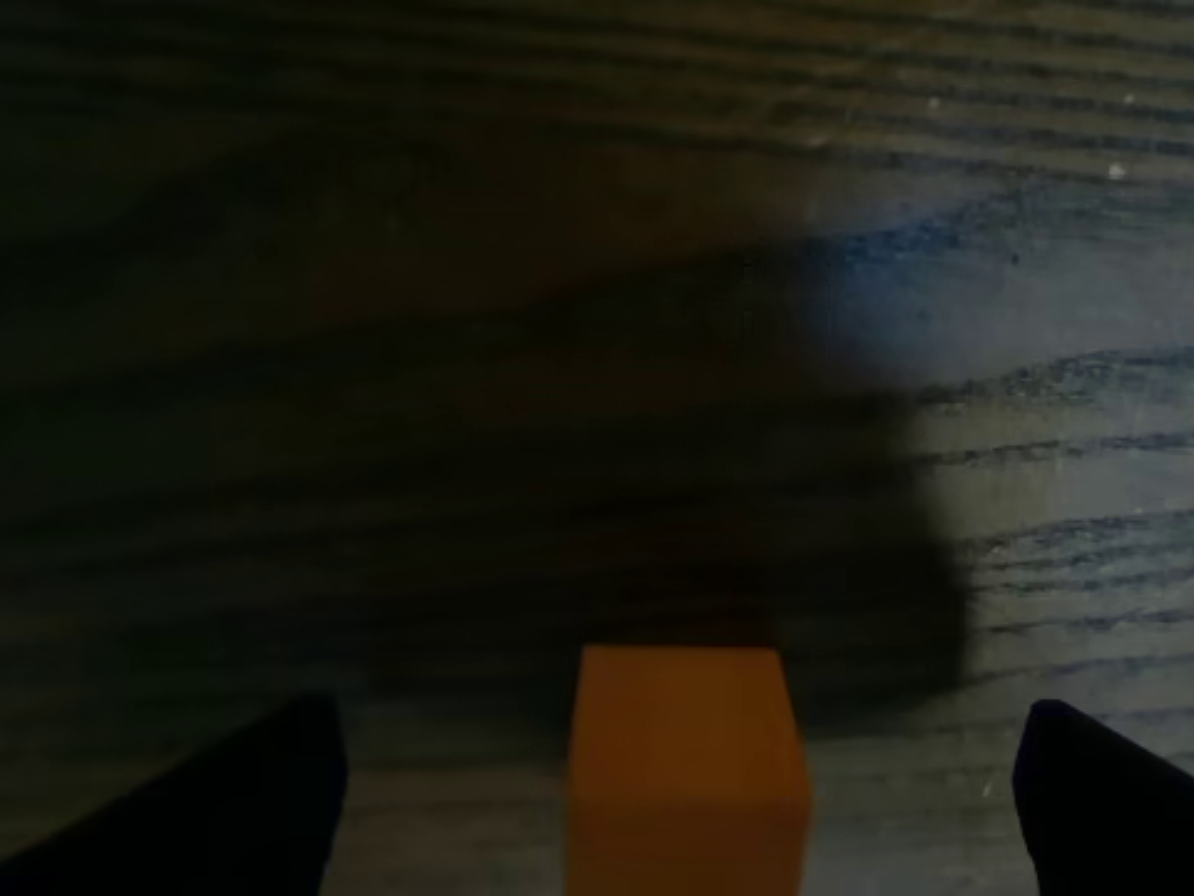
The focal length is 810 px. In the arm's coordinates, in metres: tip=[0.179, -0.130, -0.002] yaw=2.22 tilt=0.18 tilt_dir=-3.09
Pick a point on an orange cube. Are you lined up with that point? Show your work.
Orange cube: at (685, 762)
Where the gripper would land: (670, 748)
Offset right in the image ≈ 0.002 m
Offset up in the image ≈ 0.004 m
Image right, in the arm's axes = (cos(yaw), sin(yaw)) = (cos(2.22), sin(2.22)) = (-0.605, 0.797)
Image up, in the arm's axes = (-sin(yaw), cos(yaw)) = (-0.797, -0.605)
Move = offset right · image right + offset up · image up = 0.002 · (-0.605, 0.797) + 0.004 · (-0.797, -0.605) = (-0.004, -0.001) m
New position = tip + move = (0.179, -0.130) + (-0.004, -0.001) = (0.175, -0.131) m
Length of the move = √((-0.004)² + (-0.001)²) = 0.004 m
Lined up (within 0.02 m)? 0.004 < 0.02, so yes
